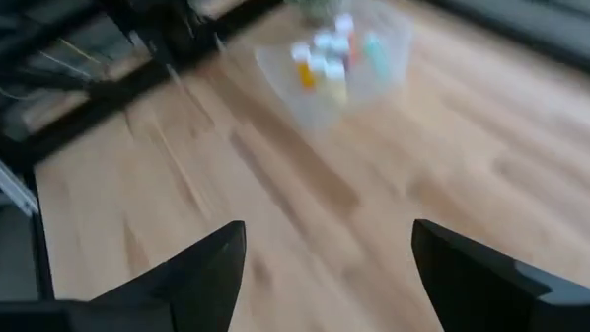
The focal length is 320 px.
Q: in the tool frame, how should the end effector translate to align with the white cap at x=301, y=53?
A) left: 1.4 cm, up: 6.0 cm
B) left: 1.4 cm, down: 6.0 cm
A) left: 1.4 cm, up: 6.0 cm
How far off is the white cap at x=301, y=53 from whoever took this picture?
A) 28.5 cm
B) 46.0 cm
B) 46.0 cm
